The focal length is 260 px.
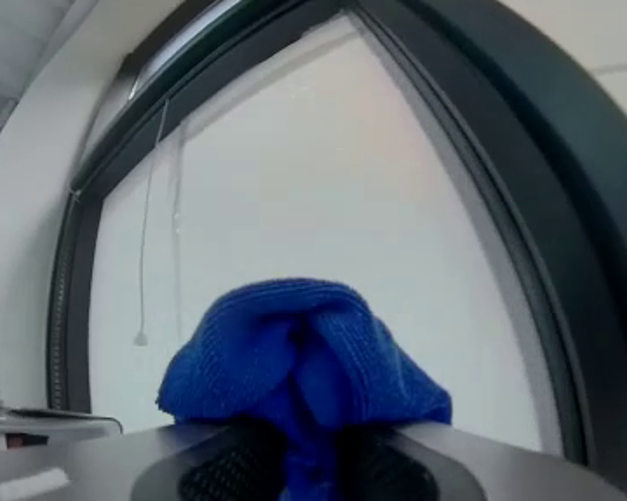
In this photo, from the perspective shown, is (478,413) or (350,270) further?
(350,270)

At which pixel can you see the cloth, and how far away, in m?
(302, 354), 0.086 m

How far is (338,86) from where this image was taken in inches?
13.29

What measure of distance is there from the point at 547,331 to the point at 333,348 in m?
0.130

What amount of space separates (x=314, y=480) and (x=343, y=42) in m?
0.516

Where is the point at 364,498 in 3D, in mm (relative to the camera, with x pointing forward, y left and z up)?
(72, -19, -91)

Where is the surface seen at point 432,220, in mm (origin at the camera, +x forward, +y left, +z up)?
(228, -109, 29)

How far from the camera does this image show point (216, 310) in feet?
0.261

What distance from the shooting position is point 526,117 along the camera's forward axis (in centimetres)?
12.8

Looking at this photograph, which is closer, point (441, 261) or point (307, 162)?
point (441, 261)

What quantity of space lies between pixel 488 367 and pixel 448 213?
0.449 feet

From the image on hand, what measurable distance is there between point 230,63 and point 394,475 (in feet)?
1.908

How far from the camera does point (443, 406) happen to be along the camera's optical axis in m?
0.083

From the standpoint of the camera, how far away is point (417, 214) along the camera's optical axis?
23.6 cm

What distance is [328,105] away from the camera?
335mm

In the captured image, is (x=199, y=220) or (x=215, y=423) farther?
(x=199, y=220)

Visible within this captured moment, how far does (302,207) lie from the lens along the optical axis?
0.991 ft

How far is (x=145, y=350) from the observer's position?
1.231 feet
